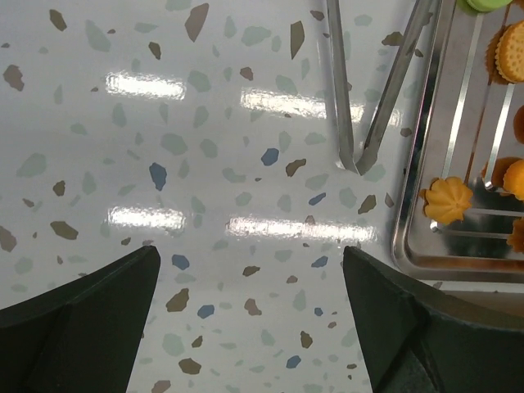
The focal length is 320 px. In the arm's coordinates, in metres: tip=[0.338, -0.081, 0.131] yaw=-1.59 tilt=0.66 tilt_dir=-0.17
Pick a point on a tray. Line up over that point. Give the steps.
Tray: at (468, 108)
Going straight down, the gripper lands at: (238, 201)
Gap right in the picture ≈ 0.197 m
Gap up in the picture ≈ 0.079 m
Picture right, in the arm's axes = (cos(yaw), sin(yaw)) = (cos(-1.59), sin(-1.59)) = (-0.019, -1.000)
Picture up, in the arm's axes = (-sin(yaw), cos(yaw)) = (1.000, -0.019)
Move = gap right * picture right + gap up * picture up = 0.197 * (-0.019, -1.000) + 0.079 * (1.000, -0.019) = (0.075, -0.199) m
New position = tip + move = (0.338, -0.081) + (0.075, -0.199) = (0.413, -0.280) m
Length of the move = sqrt(0.075^2 + (-0.199)^2) = 0.213 m
Lined up before the move (within 0.02 m)? 0.213 >= 0.02, so no
